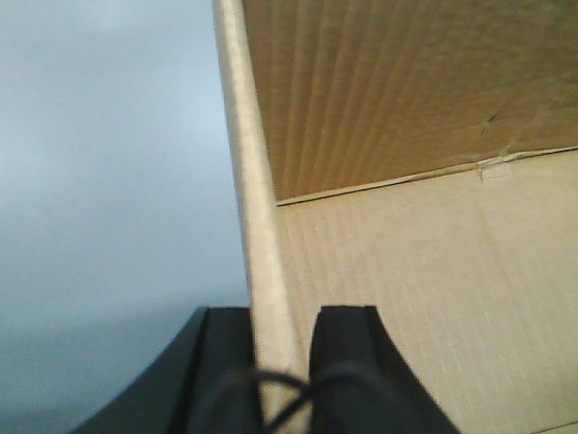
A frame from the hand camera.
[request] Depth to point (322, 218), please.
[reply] 12.4 inches.
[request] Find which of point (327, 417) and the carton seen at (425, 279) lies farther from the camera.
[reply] The carton seen at (425, 279).
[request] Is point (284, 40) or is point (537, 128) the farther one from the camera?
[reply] Point (537, 128).
